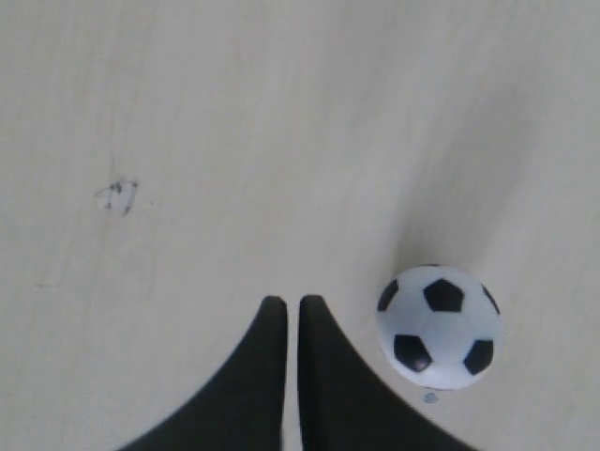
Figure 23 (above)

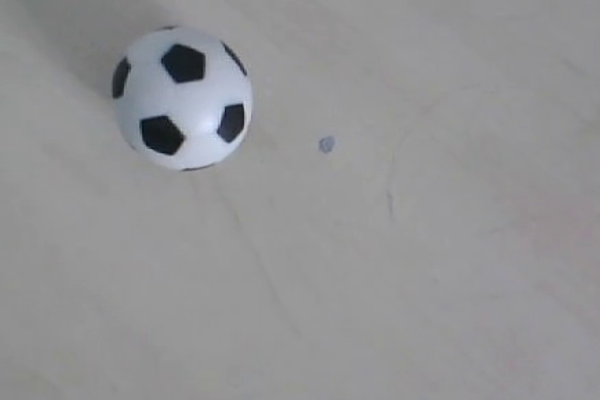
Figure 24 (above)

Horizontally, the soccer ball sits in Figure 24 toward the left.
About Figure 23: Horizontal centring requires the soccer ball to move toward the left.
